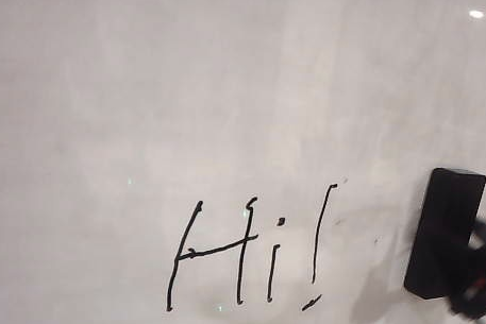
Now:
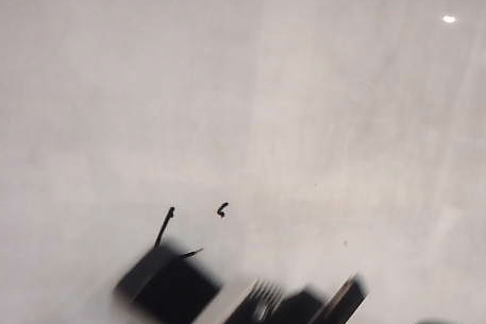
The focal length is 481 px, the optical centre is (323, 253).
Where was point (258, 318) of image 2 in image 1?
moved
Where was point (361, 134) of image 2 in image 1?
[396, 127]
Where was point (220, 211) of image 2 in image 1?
[249, 206]
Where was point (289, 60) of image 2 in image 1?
[326, 47]
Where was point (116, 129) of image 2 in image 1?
[147, 116]
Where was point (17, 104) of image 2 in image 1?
[46, 87]
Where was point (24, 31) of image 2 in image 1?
[55, 10]
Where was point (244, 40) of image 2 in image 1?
[279, 26]
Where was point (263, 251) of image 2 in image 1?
[292, 247]
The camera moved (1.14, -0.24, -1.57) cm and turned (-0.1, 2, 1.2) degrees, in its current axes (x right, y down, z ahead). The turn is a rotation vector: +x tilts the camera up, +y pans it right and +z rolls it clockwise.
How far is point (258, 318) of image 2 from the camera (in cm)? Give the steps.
Match in image 1: it moved, so can't triangulate
Estimated depth: about 27.8 cm
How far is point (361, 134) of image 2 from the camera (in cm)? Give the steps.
Match in image 1: (396, 127)
Lens distortion: small
With the camera's turn undone = (396, 127) rotated by (0.1, -2, -1.2) degrees = (376, 125)
Shift in x = 376 - 361 = 15 px
Pixels from centre = 376 - 323 = 53 px
Depth = (focal length * move right - pixels from centre * move ahead) / shift = (481 * 1.14 - 53 * (-1.57)) / 15 = (548.34 - (-83.21)) / 15 = 631.55 / 15 = 42.1 cm
